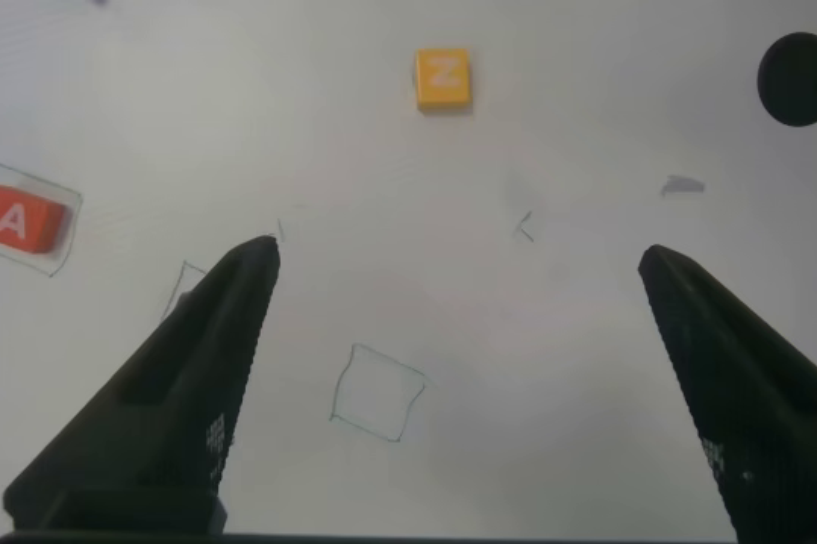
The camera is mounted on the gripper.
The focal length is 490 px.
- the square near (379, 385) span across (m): 0.047
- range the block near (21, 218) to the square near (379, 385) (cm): 21.7
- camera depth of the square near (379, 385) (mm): 303
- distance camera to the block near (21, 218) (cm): 26.2
